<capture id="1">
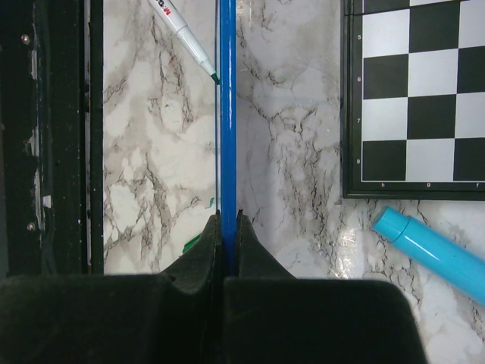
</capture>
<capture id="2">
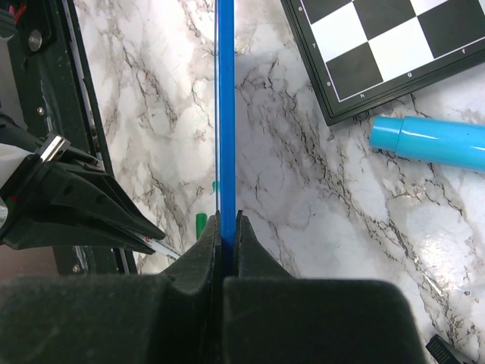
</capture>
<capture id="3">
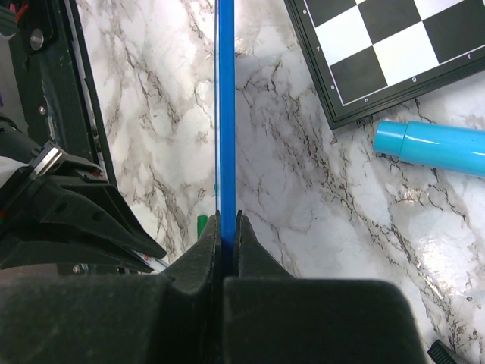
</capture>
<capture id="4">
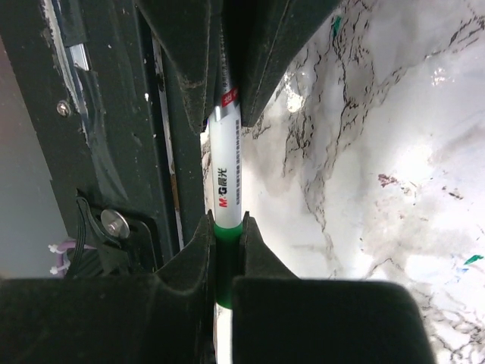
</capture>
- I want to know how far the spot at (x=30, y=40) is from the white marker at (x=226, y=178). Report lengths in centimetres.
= 19.5
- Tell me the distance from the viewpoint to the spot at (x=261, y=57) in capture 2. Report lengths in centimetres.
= 29.5
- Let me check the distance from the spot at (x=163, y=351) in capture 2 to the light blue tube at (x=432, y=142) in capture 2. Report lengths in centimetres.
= 23.1
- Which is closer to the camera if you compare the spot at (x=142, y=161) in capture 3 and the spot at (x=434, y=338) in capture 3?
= spot at (x=434, y=338) in capture 3
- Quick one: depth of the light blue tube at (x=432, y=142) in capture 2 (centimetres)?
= 21.2
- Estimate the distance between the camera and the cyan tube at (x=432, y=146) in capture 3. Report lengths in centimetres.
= 21.2
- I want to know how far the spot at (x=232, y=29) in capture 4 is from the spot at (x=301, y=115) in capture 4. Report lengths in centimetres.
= 8.2
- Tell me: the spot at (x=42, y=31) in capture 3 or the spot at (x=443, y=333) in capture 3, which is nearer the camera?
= spot at (x=443, y=333) in capture 3
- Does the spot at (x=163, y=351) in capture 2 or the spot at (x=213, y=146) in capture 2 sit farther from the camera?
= spot at (x=213, y=146) in capture 2
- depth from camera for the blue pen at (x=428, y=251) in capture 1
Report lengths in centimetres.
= 24.4
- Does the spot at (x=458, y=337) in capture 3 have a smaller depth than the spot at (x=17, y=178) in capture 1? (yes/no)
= yes
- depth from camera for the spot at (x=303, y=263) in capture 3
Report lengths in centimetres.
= 28.7
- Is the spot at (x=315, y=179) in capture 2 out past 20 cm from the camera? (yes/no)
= yes
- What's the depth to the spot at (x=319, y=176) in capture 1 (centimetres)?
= 29.3
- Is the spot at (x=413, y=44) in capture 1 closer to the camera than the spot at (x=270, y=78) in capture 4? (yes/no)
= no
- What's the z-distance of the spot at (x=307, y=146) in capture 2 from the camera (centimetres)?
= 28.0
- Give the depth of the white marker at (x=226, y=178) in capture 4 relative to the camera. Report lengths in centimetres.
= 10.4
